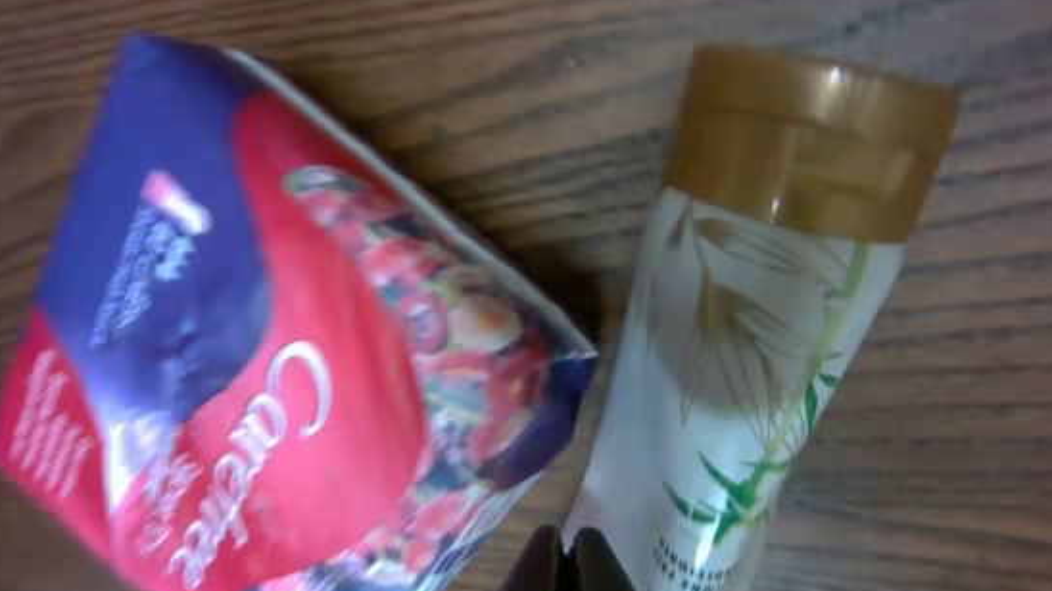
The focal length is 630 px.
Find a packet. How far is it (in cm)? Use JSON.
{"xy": [294, 384], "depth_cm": 12.2}
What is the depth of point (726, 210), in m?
0.10
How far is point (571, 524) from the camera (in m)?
0.17
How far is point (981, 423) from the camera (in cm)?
14.6
